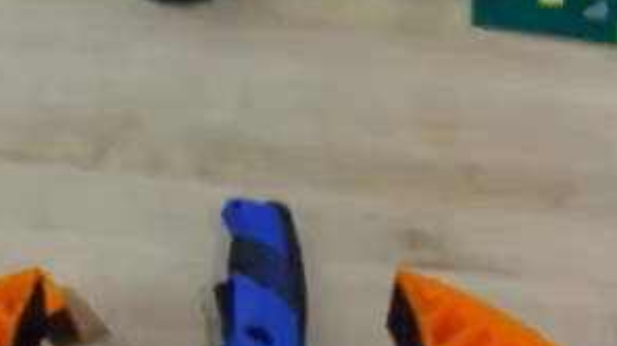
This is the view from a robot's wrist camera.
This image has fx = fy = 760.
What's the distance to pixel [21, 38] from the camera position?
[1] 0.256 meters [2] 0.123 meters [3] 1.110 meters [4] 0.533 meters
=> [4] 0.533 meters
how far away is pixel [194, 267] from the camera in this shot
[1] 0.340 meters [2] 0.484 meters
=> [2] 0.484 meters
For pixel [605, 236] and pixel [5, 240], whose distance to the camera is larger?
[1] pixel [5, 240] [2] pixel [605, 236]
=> [2] pixel [605, 236]
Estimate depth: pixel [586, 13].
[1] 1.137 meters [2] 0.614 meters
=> [2] 0.614 meters
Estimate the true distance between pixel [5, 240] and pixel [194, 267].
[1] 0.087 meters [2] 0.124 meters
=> [2] 0.124 meters
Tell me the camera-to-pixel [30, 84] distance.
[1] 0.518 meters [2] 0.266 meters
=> [1] 0.518 meters
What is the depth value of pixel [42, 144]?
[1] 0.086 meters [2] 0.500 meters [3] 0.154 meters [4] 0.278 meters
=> [2] 0.500 meters
